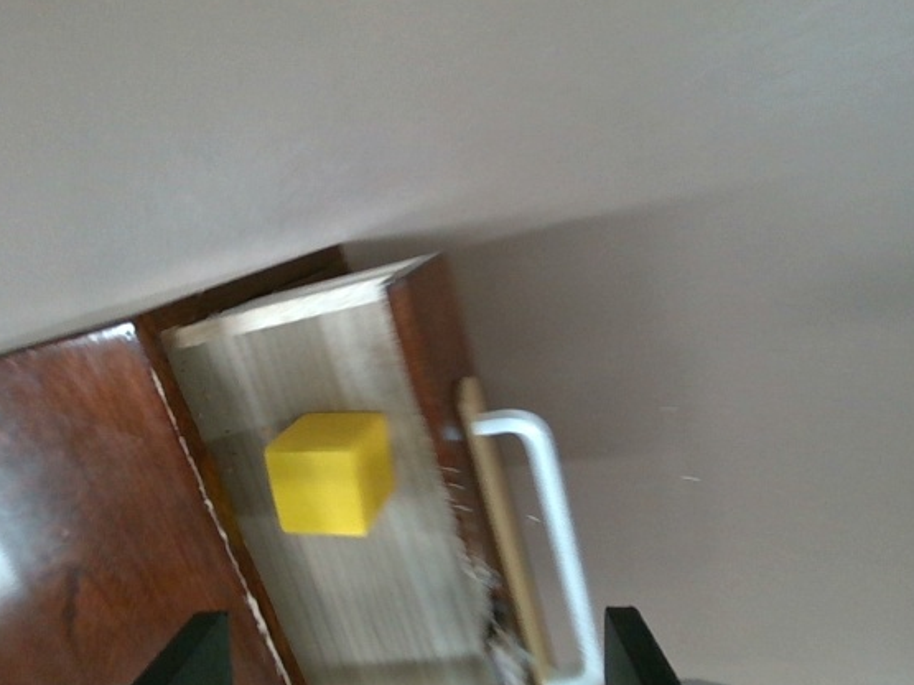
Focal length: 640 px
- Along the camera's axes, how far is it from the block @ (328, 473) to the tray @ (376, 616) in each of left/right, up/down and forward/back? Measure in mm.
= 12 to the right, 96 down, 78 forward
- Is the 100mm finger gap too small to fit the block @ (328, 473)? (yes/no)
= No.
